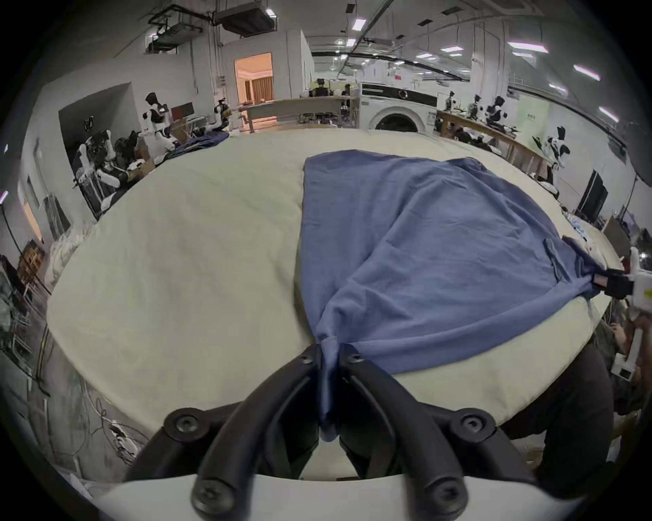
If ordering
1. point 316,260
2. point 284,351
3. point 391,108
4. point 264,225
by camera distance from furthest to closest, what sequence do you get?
1. point 391,108
2. point 264,225
3. point 316,260
4. point 284,351

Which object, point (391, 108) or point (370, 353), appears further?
point (391, 108)

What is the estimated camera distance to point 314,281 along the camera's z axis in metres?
0.184

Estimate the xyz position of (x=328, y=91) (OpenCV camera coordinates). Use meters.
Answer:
(0.023, -2.218, 1.893)

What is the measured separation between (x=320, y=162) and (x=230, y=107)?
6.504 metres

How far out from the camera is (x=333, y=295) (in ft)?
0.565

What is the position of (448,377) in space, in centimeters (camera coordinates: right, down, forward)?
(10.6, 10.2, 12.7)

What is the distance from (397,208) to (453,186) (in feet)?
0.626

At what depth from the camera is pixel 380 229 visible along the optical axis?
23.4 cm

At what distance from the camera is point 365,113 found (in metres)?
1.069

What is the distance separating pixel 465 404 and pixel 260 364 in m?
0.178

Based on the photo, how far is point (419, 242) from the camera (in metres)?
0.224

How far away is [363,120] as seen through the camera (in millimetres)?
1114

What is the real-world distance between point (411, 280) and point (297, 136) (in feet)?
2.409

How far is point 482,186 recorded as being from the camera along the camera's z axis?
1.078 feet

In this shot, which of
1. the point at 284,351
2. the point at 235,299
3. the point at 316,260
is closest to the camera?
the point at 284,351

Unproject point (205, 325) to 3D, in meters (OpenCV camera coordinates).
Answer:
(-0.114, 0.060, 0.153)

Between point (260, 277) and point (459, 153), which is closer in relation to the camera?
point (260, 277)

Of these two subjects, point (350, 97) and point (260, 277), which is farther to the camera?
point (350, 97)

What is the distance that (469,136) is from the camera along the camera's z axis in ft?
10.424

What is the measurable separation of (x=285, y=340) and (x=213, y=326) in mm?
71

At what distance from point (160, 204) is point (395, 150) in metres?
0.658

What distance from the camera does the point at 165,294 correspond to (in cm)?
17.2
